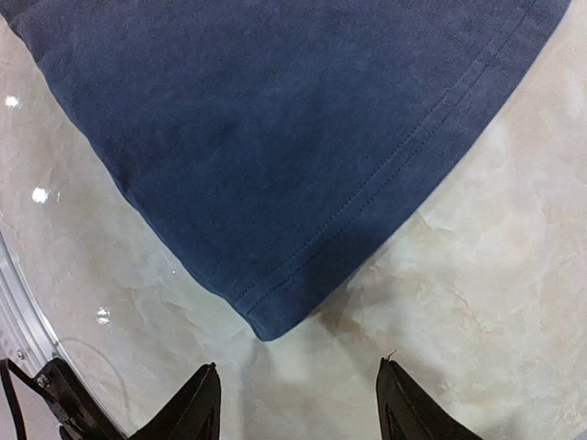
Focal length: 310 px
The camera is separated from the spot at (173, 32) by 13.8 cm.
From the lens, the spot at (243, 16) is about 13.1 cm away.
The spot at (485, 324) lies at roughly 12.4 cm from the camera.
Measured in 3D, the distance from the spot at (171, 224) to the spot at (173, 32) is 10.2 cm.
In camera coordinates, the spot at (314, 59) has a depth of 12.7 cm.
